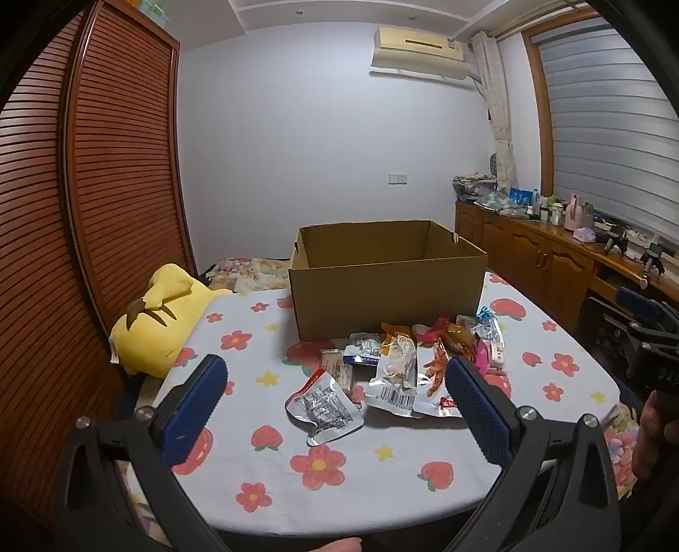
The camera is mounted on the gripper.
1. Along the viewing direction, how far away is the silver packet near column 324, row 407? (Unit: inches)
The depth is 10.1 inches.
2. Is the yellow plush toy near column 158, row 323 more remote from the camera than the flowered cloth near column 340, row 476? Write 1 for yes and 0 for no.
1
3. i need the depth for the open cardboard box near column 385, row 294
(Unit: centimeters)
Close to 36.5 centimeters.
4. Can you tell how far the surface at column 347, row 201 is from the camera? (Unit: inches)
About 83.8 inches from the camera.
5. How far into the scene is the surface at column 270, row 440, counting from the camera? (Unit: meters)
Estimated at 0.237 meters.
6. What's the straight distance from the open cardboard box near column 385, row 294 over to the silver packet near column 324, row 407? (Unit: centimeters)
It's about 18.0 centimeters.
